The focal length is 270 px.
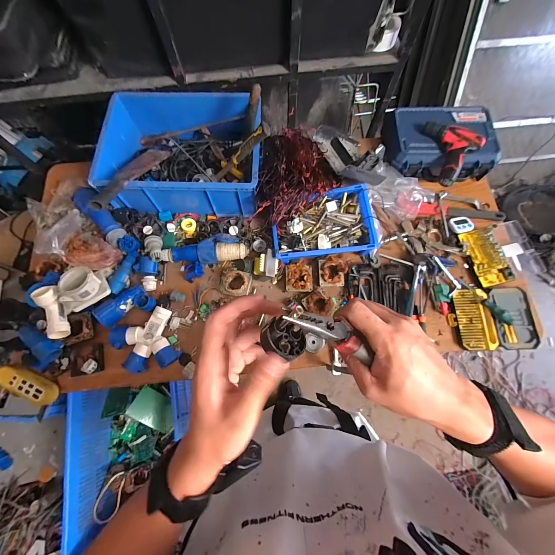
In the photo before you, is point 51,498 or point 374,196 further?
point 51,498

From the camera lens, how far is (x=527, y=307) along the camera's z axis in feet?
2.73

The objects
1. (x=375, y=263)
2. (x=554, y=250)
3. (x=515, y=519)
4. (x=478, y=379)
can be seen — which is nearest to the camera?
(x=515, y=519)

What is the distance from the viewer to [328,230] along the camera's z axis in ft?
2.73

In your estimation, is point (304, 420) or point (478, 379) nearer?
point (304, 420)

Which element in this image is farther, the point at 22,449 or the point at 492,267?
the point at 22,449

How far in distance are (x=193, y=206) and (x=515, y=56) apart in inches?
72.77

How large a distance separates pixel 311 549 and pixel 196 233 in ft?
2.70

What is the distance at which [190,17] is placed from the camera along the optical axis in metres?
0.75

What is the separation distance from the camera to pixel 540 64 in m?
1.44

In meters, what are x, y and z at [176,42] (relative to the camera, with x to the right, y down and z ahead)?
(-0.295, -0.688, 0.786)

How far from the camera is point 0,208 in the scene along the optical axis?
1.39 metres

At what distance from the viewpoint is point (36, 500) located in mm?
1214

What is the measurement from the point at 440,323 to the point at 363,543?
2.506ft

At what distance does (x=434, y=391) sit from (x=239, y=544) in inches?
8.79

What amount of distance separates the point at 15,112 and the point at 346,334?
6.880 ft

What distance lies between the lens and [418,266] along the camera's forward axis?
0.85 meters

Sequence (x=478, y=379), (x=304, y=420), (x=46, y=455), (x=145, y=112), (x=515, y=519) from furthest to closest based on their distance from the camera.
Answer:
(x=478, y=379)
(x=46, y=455)
(x=145, y=112)
(x=304, y=420)
(x=515, y=519)

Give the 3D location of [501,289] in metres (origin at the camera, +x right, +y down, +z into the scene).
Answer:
(0.712, 0.037, 0.855)

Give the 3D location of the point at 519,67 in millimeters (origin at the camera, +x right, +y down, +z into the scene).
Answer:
(1297, -1129, 1442)

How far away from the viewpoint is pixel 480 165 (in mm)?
913

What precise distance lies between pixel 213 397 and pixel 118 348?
0.70 metres

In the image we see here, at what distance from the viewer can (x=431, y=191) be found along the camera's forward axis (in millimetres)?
893
